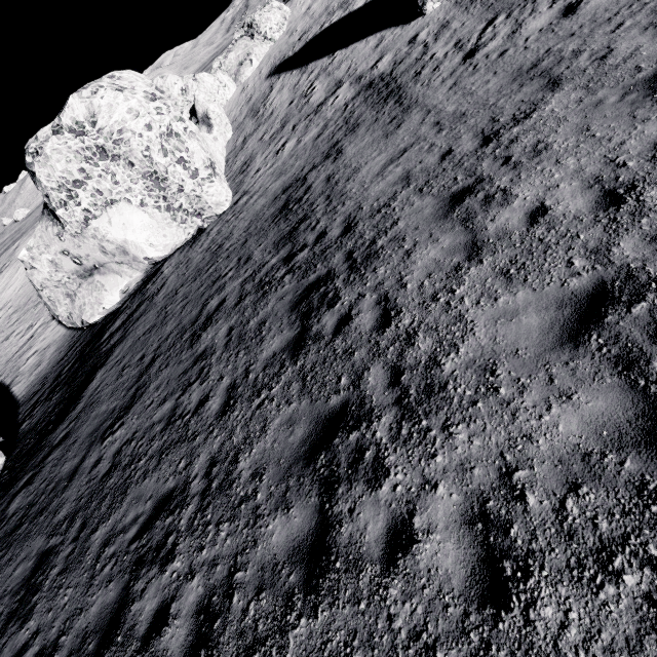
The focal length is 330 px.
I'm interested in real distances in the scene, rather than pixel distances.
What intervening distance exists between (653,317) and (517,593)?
349 cm

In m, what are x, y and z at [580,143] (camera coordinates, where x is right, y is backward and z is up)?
(4.99, -6.50, 3.67)

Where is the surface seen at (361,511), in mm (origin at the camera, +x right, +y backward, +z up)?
(445, -4383, -2445)

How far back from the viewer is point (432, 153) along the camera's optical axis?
9477mm

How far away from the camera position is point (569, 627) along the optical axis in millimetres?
2842

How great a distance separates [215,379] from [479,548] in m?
6.83

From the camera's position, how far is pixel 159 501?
22.1 feet

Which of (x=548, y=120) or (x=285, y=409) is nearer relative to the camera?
(x=285, y=409)

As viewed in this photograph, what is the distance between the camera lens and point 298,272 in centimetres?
953

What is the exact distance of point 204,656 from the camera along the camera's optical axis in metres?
4.33

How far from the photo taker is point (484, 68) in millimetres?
11180

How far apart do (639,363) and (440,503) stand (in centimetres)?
278

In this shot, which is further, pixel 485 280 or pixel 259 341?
pixel 259 341

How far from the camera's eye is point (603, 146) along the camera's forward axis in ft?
20.1

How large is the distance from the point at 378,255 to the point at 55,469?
12190mm

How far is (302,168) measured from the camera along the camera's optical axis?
49.2 feet

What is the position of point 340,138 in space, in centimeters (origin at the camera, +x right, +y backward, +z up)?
(52, -1459, 846)

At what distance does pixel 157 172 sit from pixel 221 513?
15.4 metres

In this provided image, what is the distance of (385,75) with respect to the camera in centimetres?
1605

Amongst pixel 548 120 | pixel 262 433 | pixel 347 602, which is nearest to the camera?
pixel 347 602

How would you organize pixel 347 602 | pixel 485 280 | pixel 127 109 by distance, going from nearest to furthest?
pixel 347 602 → pixel 485 280 → pixel 127 109

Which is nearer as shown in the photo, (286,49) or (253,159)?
(253,159)

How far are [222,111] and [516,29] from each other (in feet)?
71.0
